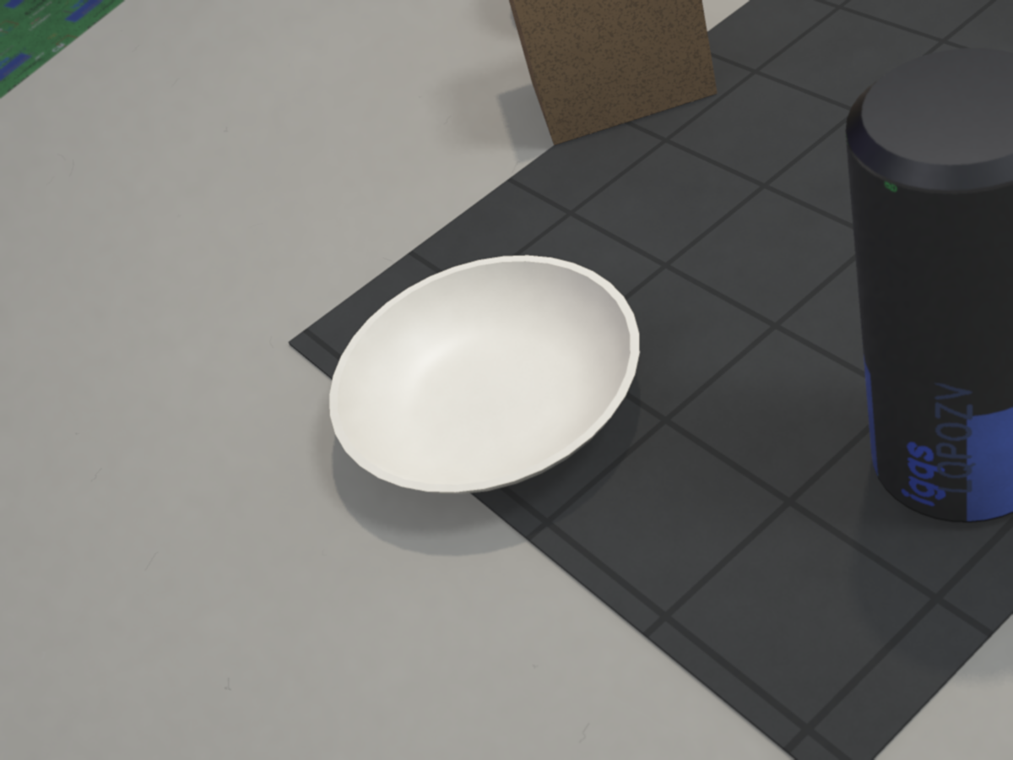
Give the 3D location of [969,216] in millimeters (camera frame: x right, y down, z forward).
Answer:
(106, -37, 300)

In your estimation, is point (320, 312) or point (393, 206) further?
point (393, 206)

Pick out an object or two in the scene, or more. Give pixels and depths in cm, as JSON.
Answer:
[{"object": "bowl", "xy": [484, 374], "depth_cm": 47.5}]

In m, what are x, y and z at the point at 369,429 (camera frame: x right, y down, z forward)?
(-0.048, 0.017, 0.458)

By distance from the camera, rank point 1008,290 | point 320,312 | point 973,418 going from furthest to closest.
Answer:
point 320,312, point 973,418, point 1008,290

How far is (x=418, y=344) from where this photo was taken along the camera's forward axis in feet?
1.598

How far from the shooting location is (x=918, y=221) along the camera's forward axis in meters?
0.307

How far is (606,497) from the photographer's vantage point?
16.84 inches

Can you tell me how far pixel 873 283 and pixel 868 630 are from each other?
10.3cm

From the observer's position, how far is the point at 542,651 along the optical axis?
1.300 ft

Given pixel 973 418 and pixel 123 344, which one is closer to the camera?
pixel 973 418

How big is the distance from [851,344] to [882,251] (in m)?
0.128

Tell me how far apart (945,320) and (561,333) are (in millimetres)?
175

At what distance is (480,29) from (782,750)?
0.411 meters

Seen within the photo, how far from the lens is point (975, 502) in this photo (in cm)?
37.6

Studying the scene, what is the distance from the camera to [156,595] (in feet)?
1.476

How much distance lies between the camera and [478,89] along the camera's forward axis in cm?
61.3

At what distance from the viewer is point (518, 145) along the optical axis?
575 millimetres
